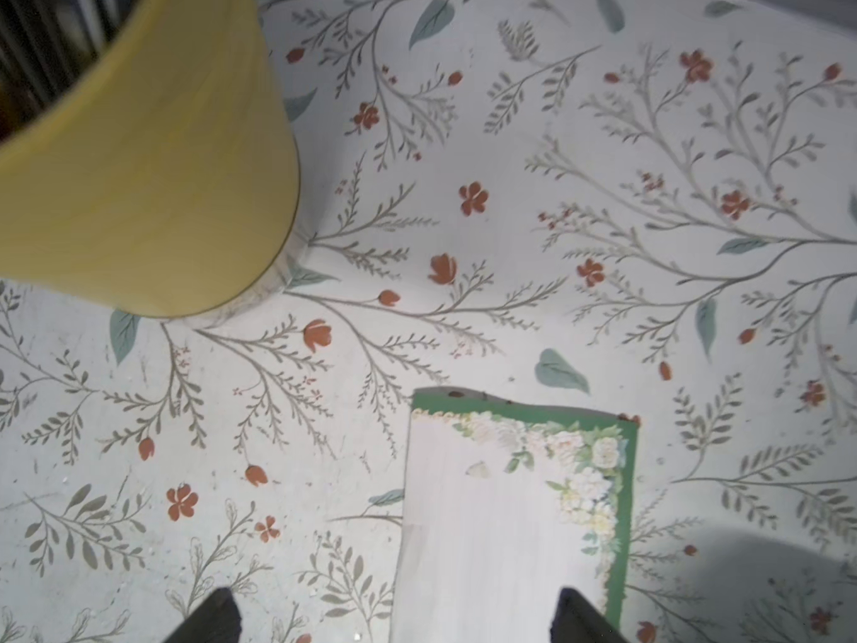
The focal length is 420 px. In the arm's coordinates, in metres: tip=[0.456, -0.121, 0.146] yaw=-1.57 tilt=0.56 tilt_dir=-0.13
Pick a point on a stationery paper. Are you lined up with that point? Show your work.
Stationery paper: at (517, 512)
Going straight down, the gripper lands at: (373, 495)
Error right in the image ≈ 0.074 m
Error up in the image ≈ -0.009 m
Image right, in the arm's axes = (cos(yaw), sin(yaw)) = (cos(-1.57), sin(-1.57)) = (0.001, -1.000)
Image up, in the arm's axes = (-sin(yaw), cos(yaw)) = (1.000, 0.001)
Move = error right × image right + error up × image up = 0.074 × (0.001, -1.000) + (-0.009) × (1.000, 0.001) = (-0.009, -0.074) m
New position = tip + move = (0.456, -0.121) + (-0.009, -0.074) = (0.447, -0.195) m
Length of the move = √((-0.009)² + (-0.074)²) = 0.075 m
Lined up (within 0.02 m)? 0.075 ≥ 0.02, so no
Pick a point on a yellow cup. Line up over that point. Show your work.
Yellow cup: at (130, 205)
Going straight down, the gripper lands at: (373, 495)
Error right in the image ≈ -0.058 m
Error up in the image ≈ 0.083 m
Image right, in the arm's axes = (cos(yaw), sin(yaw)) = (cos(-1.57), sin(-1.57)) = (0.001, -1.000)
Image up, in the arm's axes = (-sin(yaw), cos(yaw)) = (1.000, 0.001)
Move = error right × image right + error up × image up = -0.058 × (0.001, -1.000) + 0.083 × (1.000, 0.001) = (0.083, 0.058) m
New position = tip + move = (0.456, -0.121) + (0.083, 0.058) = (0.539, -0.063) m
Length of the move = √(0.083² + 0.058²) = 0.101 m
Already lined up (within 0.02 m)? 0.101 ≥ 0.02, so no
